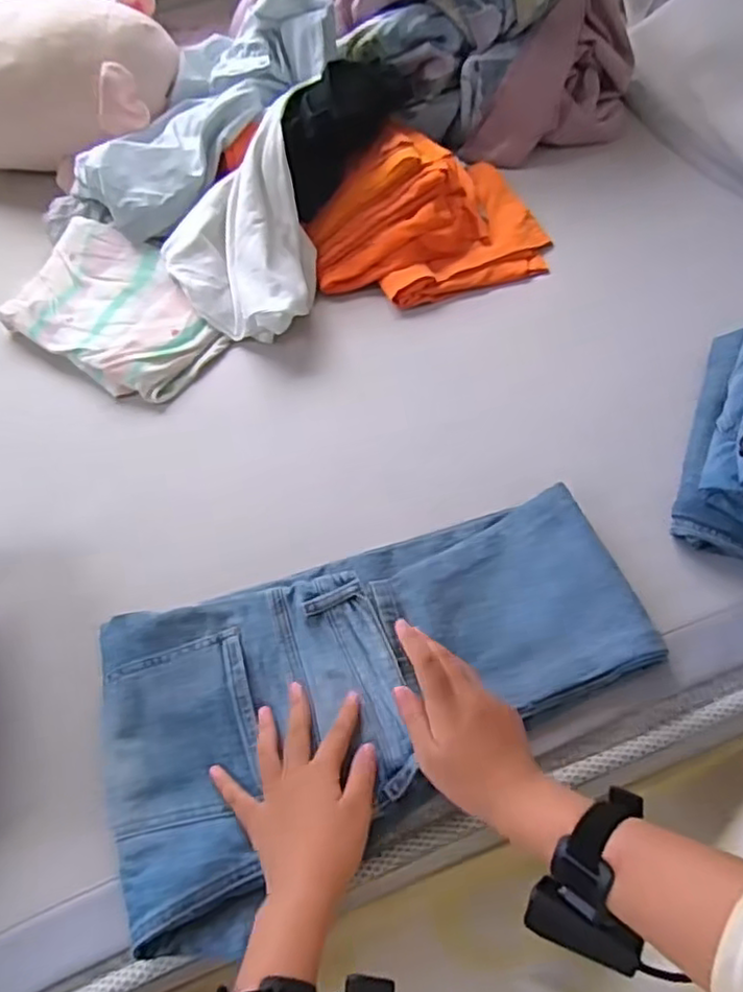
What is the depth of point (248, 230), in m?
0.744
